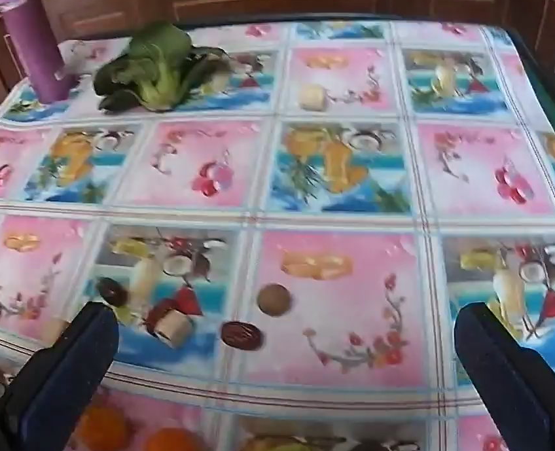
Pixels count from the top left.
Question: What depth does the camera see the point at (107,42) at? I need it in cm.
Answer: 62

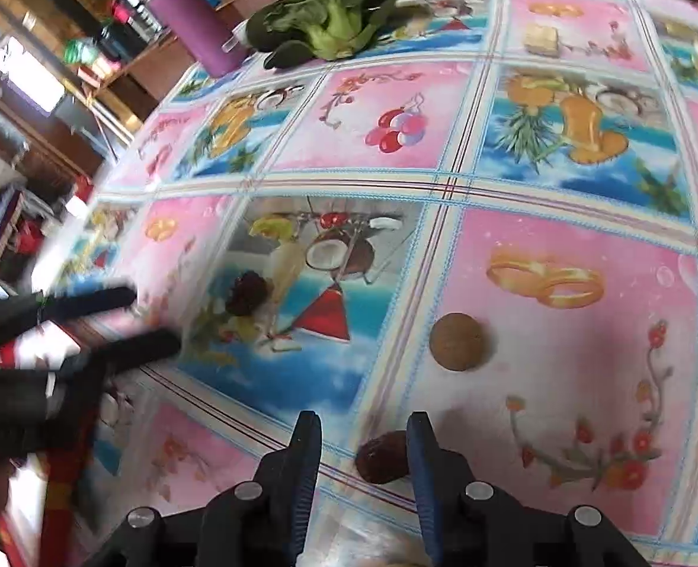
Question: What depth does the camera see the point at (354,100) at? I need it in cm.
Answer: 26

